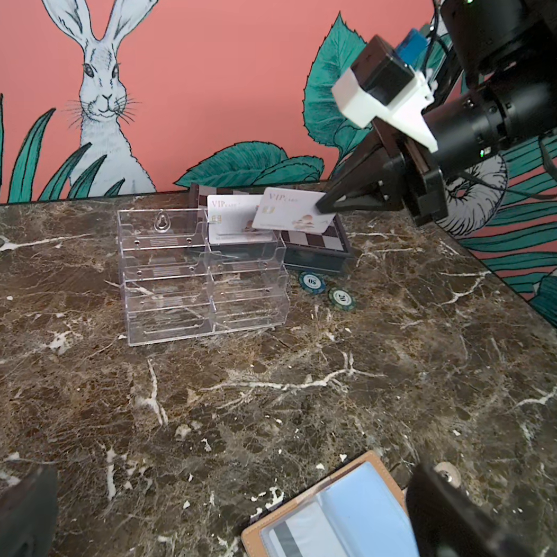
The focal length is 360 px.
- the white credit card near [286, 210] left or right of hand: Right
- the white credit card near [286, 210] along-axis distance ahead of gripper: 0.29 metres
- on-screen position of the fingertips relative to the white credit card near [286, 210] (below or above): Below
